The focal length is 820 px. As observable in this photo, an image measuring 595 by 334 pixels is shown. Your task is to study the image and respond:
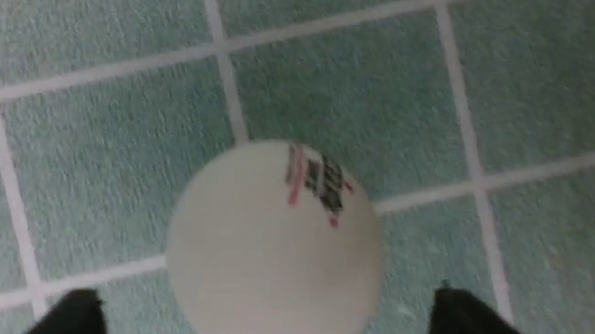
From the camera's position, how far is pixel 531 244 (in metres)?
0.182

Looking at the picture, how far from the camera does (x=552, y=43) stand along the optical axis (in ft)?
0.589

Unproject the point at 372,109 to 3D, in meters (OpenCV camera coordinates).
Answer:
(0.016, -0.012, 0.174)

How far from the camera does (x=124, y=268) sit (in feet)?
0.550

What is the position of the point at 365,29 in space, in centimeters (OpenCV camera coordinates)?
(1.4, -2.9, 17.3)

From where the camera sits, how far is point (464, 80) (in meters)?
0.177

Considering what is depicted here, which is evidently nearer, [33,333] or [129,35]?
[33,333]

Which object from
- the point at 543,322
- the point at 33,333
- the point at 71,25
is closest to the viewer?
the point at 33,333

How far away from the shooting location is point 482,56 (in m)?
0.177

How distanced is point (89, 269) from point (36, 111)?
0.034 m

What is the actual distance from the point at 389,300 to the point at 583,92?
0.061 meters

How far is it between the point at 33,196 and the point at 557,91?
112 millimetres

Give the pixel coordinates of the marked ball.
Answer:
(271, 252)

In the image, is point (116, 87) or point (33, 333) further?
point (116, 87)

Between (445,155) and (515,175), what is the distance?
16 millimetres

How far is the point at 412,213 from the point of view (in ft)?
0.580

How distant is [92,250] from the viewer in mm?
166

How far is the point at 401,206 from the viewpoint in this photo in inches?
6.95
